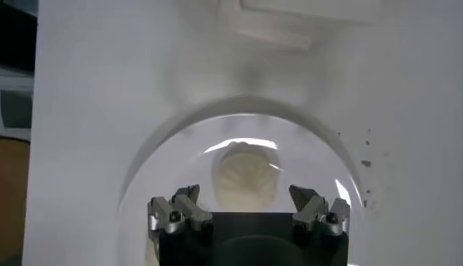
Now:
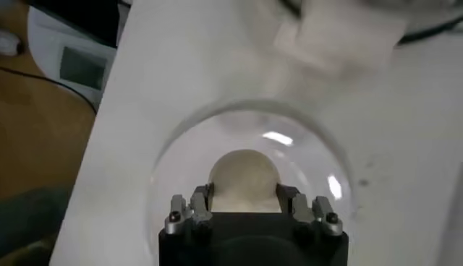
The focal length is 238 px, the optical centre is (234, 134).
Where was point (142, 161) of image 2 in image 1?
[101, 210]
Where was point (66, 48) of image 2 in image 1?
[2, 91]
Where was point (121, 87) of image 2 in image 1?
[52, 129]
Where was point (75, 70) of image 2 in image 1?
[20, 113]
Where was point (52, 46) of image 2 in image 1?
out of view
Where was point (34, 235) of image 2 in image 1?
out of view
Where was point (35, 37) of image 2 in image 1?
out of view
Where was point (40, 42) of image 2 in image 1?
out of view
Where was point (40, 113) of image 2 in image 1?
out of view
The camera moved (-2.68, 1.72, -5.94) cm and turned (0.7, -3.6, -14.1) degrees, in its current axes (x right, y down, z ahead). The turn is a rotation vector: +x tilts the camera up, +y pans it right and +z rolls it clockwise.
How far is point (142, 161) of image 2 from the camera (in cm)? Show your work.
Same point in image 1: (101, 210)
Lens distortion: small
Corrected for the turn = (101, 210) rotated by (-0.7, 3.6, 14.1) degrees = (105, 179)
Parallax in x = 105 - 142 = -37 px
Pixels from centre = 105 - 234 = -129 px
Depth = (focal length * move right - pixels from centre * move ahead) / parallax = (238 * (-2.68) - (-129) * (-5.94)) / (-37) = (-637.84 - 766.26) / (-37) = -1404.1 / (-37) = 37.9 cm
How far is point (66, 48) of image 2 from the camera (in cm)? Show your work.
Same point in image 1: (2, 91)
Lens distortion: small
Corrected for the turn = (2, 91) rotated by (-0.7, 3.6, 14.1) degrees = (46, 46)
Parallax in x = 46 - 66 = -20 px
Pixels from centre = 46 - 234 = -188 px
Depth = (focal length * move right - pixels from centre * move ahead) / parallax = (238 * (-2.68) - (-188) * (-5.94)) / (-20) = (-637.84 - 1116.72) / (-20) = -1754.56 / (-20) = 87.7 cm
